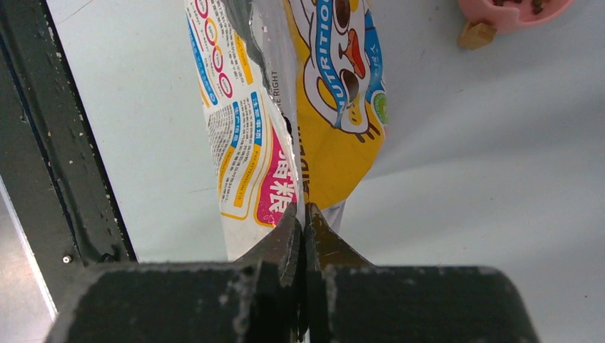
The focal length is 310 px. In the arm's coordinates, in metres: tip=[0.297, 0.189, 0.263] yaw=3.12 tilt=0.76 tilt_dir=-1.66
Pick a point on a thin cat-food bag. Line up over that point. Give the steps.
Thin cat-food bag: pixel (288, 55)
Where the gripper would land: (292, 160)
Gap right in the picture ≈ -0.008 m
Gap up in the picture ≈ 0.075 m
Picture right, in the arm's axes = (cos(yaw), sin(yaw)) = (cos(3.12), sin(3.12)) = (-1.000, 0.022)
Picture up, in the arm's axes = (-sin(yaw), cos(yaw)) = (-0.022, -1.000)
Move = gap right × picture right + gap up × picture up = -0.008 × (-1.000, 0.022) + 0.075 × (-0.022, -1.000) = (0.006, -0.075) m
Target = tip + move = (0.297, 0.189) + (0.006, -0.075) = (0.303, 0.114) m
Length of the move = √(0.006² + (-0.075)²) = 0.075 m
Lined up already (within 0.02 m)? 0.075 ≥ 0.02, so no
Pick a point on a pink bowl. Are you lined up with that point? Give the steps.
Pink bowl: pixel (511, 17)
Where the gripper would land: (292, 160)
Gap right in the picture ≈ 0.229 m
Gap up in the picture ≈ 0.158 m
Picture right, in the arm's axes = (cos(yaw), sin(yaw)) = (cos(3.12), sin(3.12)) = (-1.000, 0.022)
Picture up, in the arm's axes = (-sin(yaw), cos(yaw)) = (-0.022, -1.000)
Move = gap right × picture right + gap up × picture up = 0.229 × (-1.000, 0.022) + 0.158 × (-0.022, -1.000) = (-0.232, -0.153) m
Target = tip + move = (0.297, 0.189) + (-0.232, -0.153) = (0.065, 0.036) m
Length of the move = √((-0.232)² + (-0.153)²) = 0.278 m
Lined up (within 0.02 m)? 0.278 ≥ 0.02, so no
